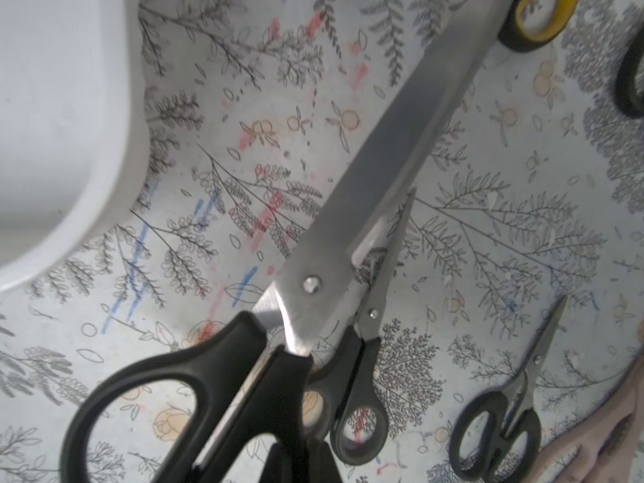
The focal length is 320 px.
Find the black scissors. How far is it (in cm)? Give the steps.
Pixel: (507, 424)
Endpoints: (479, 478), (551, 313)
Apparent size = sqrt((551 - 479)^2 + (478 - 313)^2) = 180 px
Physical size: about 10.1 cm
Distance from the camera = focal length * physical size / apparent size = 320 * 10.1 / 180 = 18.0 cm
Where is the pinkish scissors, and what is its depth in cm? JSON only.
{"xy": [604, 436], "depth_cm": 20.4}
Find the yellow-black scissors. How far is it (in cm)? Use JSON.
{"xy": [519, 39], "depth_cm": 15.3}
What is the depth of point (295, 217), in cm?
15.4
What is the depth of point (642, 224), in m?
0.194
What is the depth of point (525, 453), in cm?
20.0
